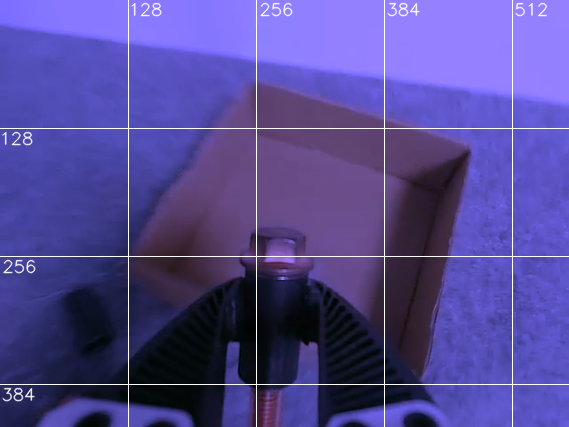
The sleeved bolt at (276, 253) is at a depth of 11.6 cm.
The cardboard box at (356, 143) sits 29.8 cm from the camera.
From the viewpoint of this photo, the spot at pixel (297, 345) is 12.2 cm away.
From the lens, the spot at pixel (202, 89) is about 35.0 cm away.
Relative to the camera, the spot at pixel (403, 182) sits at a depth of 30.5 cm.
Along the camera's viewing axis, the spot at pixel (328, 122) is 29.4 cm out.
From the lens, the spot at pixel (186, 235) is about 26.0 cm away.
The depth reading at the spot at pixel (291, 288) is 11.5 cm.
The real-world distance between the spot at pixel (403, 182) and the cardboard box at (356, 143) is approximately 4.7 cm.
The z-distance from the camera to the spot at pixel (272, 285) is 11.3 cm.
